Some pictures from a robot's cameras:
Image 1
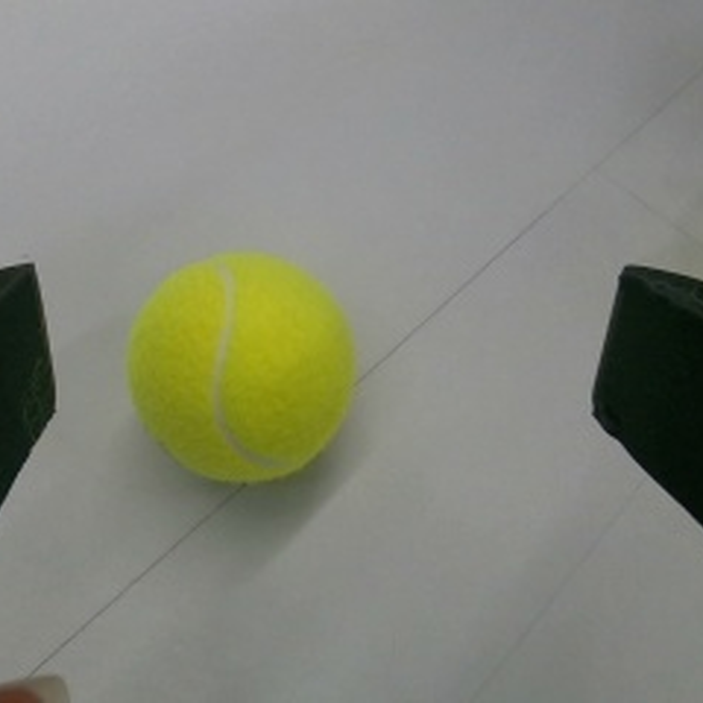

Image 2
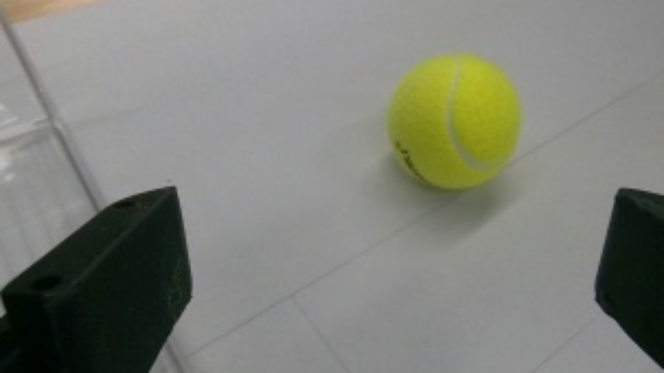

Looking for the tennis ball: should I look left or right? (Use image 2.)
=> Right
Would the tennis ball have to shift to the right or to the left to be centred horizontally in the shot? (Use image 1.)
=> Right
